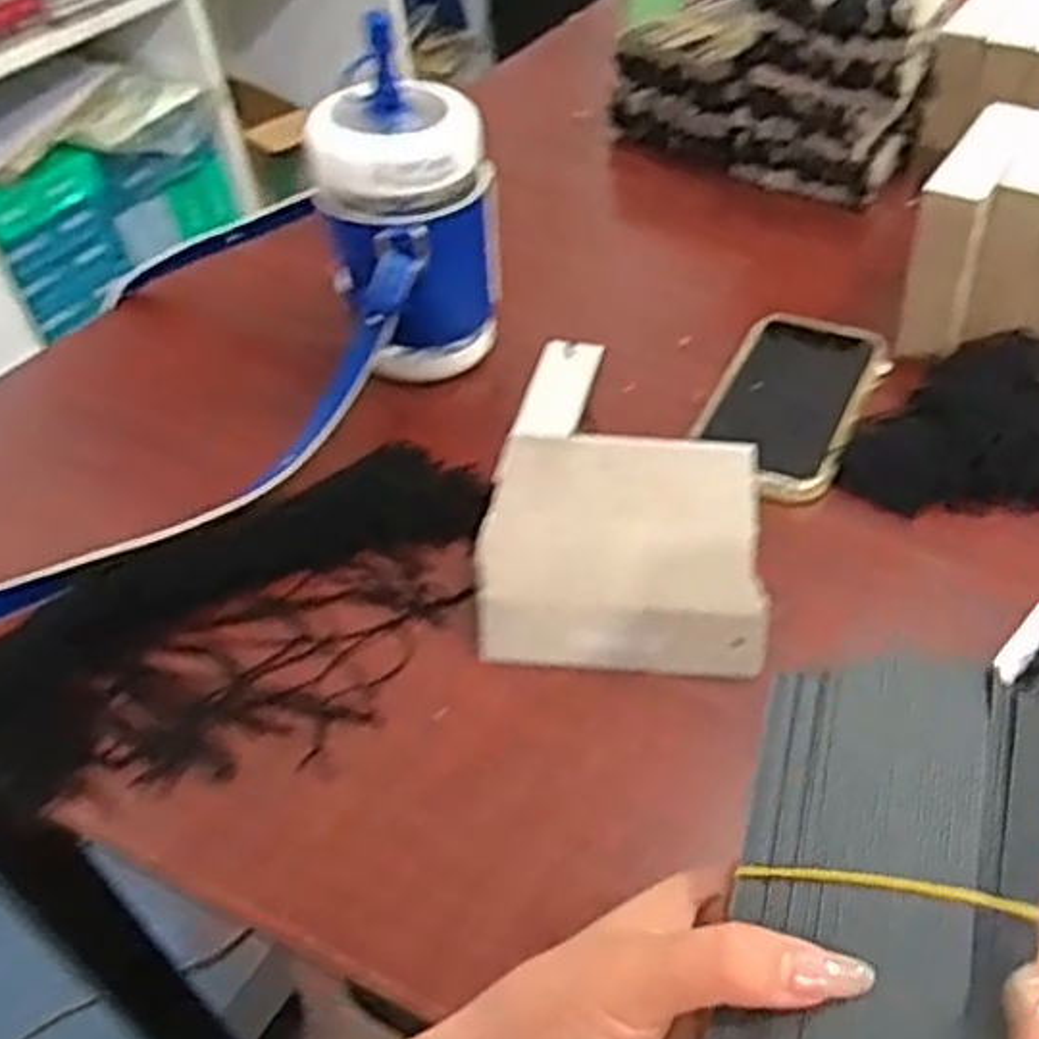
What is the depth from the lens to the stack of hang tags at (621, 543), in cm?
52.5
